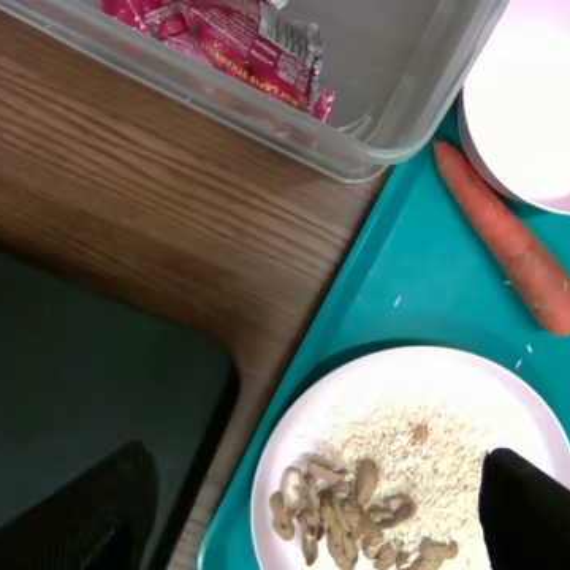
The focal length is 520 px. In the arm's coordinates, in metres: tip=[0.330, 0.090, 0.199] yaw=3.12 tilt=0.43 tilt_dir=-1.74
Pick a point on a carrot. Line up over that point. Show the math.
Carrot: at (547, 287)
Going straight down, the gripper lands at: (294, 335)
Offset right in the image ≈ 0.135 m
Offset up in the image ≈ 0.030 m
Image right, in the arm's axes = (cos(yaw), sin(yaw)) = (cos(3.12), sin(3.12)) = (-1.000, 0.022)
Image up, in the arm's axes = (-sin(yaw), cos(yaw)) = (-0.022, -1.000)
Move = offset right · image right + offset up · image up = 0.135 · (-1.000, 0.022) + 0.030 · (-0.022, -1.000) = (-0.136, -0.027) m
Target = tip + move = (0.330, 0.090) + (-0.136, -0.027) = (0.194, 0.063) m
Length of the move = √((-0.136)² + (-0.027)²) = 0.139 m
Lined up already (within 0.02 m)? 0.139 ≥ 0.02, so no
